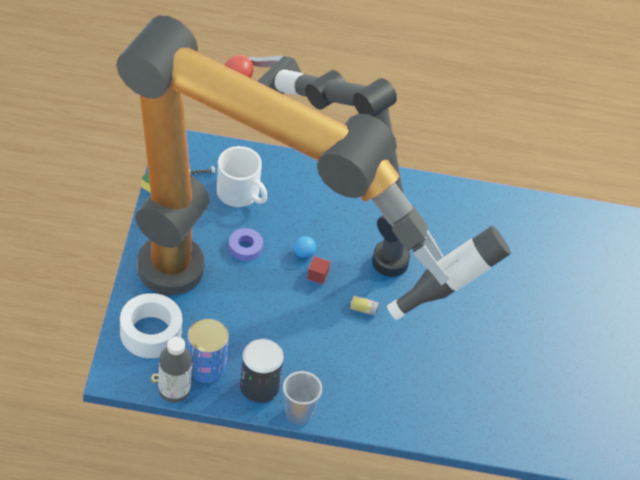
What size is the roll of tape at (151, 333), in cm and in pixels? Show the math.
Actual size ≈ 12.3 cm
Opposite edges: (151, 294), (151, 357)
Apparent size = 357 − 294 = 63 px
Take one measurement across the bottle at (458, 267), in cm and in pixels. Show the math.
Actual size ≈ 23.6 cm
Opposite edges: (391, 312), (503, 238)
Apparent size = √((503 − 391)² + (312 − 238)²) = 134 px
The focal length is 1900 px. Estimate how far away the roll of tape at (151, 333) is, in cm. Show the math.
Distance = focal length × actual size ÷ apparent size = 1900 × 12.3 ÷ 63 = 371.0 cm
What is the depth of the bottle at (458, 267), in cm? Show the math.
Distance = focal length × actual size ÷ apparent size = 1900 × 23.6 ÷ 134 = 334.6 cm
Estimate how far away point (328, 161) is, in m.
3.21
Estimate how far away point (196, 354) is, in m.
3.49
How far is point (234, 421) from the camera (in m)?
3.52
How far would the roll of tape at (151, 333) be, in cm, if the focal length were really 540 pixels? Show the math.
Distance = focal length × actual size ÷ apparent size = 540 × 12.3 ÷ 63 = 105.4 cm
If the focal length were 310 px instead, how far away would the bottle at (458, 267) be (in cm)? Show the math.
Distance = focal length × actual size ÷ apparent size = 310 × 23.6 ÷ 134 = 54.6 cm
